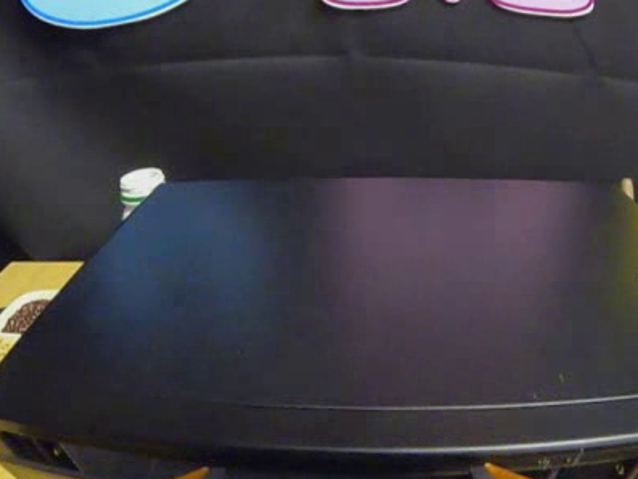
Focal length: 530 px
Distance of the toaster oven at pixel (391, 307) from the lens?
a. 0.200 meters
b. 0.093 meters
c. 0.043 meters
a
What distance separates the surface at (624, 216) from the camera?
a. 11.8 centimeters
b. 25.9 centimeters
b
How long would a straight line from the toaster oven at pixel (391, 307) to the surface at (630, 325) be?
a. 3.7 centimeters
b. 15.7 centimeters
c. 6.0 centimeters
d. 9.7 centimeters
d
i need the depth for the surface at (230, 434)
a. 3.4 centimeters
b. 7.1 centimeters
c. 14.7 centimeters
c
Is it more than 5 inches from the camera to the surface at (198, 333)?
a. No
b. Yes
b
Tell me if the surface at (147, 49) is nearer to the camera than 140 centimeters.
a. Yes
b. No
a
